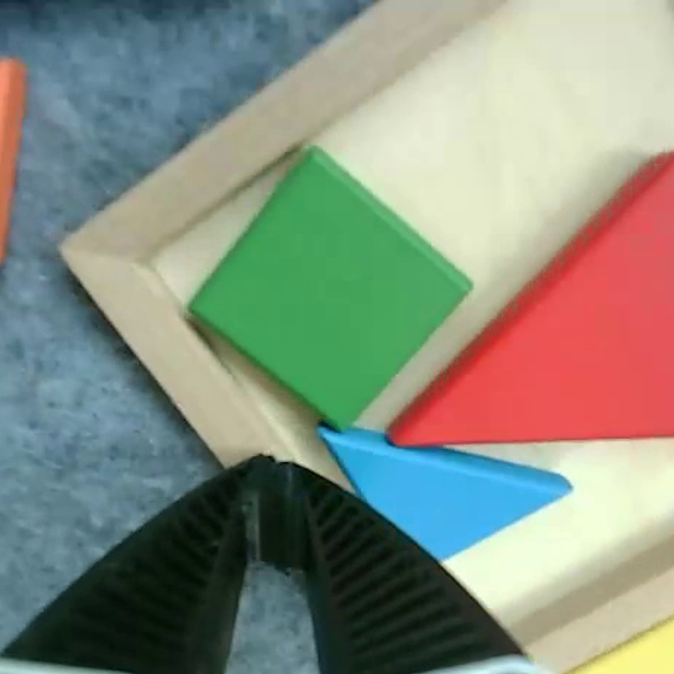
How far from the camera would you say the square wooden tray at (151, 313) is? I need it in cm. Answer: About 11.5 centimeters
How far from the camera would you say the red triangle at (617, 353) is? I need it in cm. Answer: About 11.3 centimeters
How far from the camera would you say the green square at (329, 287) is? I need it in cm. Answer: About 11.3 centimeters
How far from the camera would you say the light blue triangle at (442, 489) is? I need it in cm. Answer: About 12.2 centimeters
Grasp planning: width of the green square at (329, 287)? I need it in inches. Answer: About 1.4 inches
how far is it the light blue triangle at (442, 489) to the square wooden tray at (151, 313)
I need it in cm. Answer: About 6.2 centimeters
